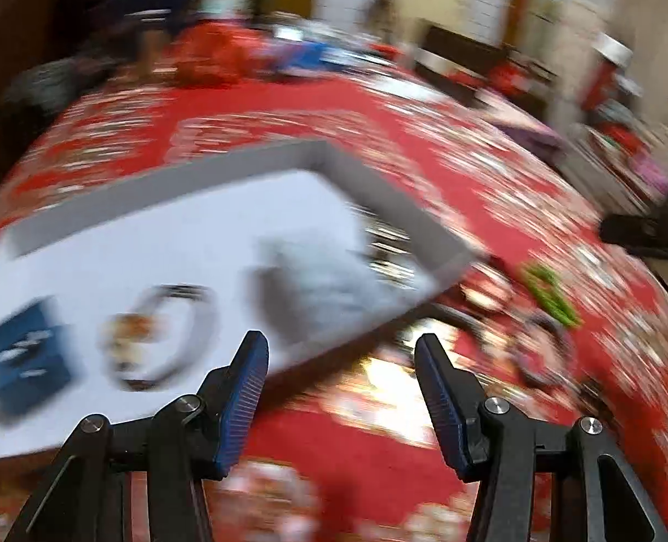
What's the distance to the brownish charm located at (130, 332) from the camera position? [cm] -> 18.2cm
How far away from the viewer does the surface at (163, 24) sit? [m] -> 0.572m
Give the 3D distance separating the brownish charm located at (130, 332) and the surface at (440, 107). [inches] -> 25.5in
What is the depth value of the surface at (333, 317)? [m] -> 0.177m
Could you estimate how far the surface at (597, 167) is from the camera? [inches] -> 75.4in
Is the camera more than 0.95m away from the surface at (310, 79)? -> no
